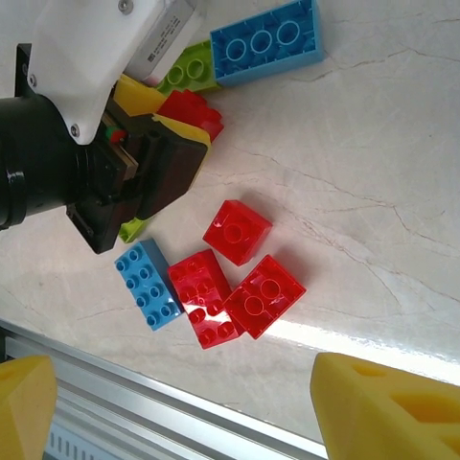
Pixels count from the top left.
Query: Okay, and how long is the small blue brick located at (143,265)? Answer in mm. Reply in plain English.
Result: The span of the small blue brick located at (143,265) along its longest direction is 61 mm.
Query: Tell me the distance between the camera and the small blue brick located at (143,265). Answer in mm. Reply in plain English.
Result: From where the picture was taken, the small blue brick located at (143,265) is about 287 mm away.
